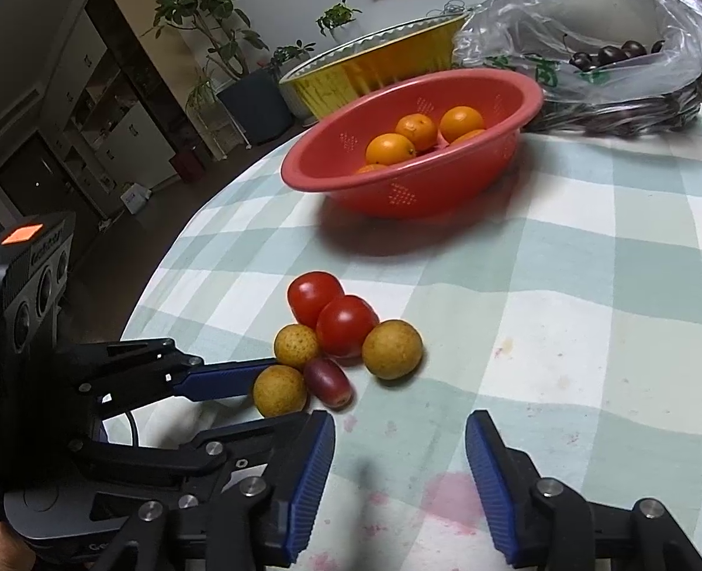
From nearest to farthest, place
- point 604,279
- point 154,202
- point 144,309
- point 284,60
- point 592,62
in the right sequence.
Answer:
point 604,279 < point 592,62 < point 144,309 < point 284,60 < point 154,202

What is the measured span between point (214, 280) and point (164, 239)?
2156 millimetres

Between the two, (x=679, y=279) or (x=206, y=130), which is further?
(x=206, y=130)

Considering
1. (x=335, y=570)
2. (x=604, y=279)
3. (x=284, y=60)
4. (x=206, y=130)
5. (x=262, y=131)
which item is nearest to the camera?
(x=335, y=570)

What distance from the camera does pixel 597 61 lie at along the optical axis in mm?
229

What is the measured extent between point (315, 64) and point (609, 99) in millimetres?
401

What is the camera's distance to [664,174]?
0.166 meters

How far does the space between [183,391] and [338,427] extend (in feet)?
0.264

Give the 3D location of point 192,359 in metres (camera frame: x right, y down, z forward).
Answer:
(-0.084, 0.036, 0.171)

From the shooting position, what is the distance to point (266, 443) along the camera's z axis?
0.434 ft

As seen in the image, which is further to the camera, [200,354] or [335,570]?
[200,354]

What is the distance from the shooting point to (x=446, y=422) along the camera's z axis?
134mm

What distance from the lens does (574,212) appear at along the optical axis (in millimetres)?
178

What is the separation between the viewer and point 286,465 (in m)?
0.082

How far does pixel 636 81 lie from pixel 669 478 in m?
0.230

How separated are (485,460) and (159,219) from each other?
299.1cm

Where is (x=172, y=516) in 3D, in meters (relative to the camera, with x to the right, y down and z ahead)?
(-0.044, 0.051, 0.063)

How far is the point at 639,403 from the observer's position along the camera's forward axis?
9.9 cm

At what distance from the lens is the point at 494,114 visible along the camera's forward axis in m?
0.252

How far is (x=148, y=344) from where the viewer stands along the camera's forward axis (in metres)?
0.176

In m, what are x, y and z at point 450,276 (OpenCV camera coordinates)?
(0.053, -0.005, 0.187)

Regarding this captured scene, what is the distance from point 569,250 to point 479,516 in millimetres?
137
